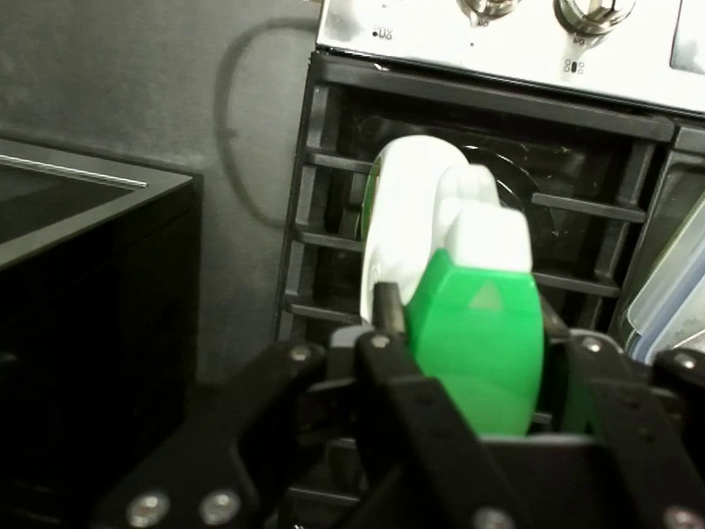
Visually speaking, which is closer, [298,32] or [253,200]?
[298,32]

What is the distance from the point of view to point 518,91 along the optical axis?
1.273 ft

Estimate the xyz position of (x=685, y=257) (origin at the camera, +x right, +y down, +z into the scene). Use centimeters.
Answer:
(21.2, -0.4, 34.0)

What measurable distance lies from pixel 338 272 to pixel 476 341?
13.40 inches

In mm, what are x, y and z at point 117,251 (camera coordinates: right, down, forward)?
(-150, -8, 345)

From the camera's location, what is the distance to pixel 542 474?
88mm

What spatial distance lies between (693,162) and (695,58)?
0.251ft

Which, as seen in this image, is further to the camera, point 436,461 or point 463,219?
point 463,219

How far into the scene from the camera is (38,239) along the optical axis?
271 mm

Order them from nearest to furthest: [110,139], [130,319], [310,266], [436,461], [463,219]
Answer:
[436,461] → [463,219] → [130,319] → [310,266] → [110,139]

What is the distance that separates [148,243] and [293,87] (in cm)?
18.8

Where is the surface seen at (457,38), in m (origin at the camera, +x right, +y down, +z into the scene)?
(0.076, -0.163, 0.387)

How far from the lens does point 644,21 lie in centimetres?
38.8

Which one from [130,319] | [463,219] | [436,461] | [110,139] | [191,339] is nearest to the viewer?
[436,461]

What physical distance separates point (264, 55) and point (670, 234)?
0.357 metres

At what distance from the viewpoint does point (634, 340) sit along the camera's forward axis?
1.180 ft

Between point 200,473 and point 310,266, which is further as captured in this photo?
point 310,266

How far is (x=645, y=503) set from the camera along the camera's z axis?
0.072 metres

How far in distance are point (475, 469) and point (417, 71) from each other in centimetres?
35.7

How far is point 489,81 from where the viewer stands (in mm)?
390

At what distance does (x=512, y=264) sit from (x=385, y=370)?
0.043 m

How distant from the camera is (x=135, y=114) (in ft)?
1.606

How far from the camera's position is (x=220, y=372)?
56.4 centimetres
